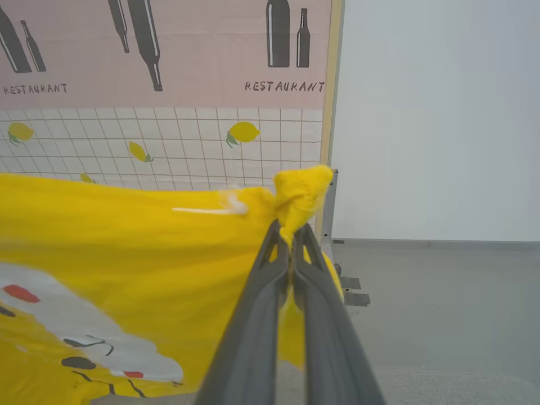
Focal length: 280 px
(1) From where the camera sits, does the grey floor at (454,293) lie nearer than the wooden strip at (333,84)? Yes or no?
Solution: No.
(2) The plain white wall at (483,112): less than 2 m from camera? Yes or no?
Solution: Yes.
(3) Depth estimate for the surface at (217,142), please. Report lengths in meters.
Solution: 0.685
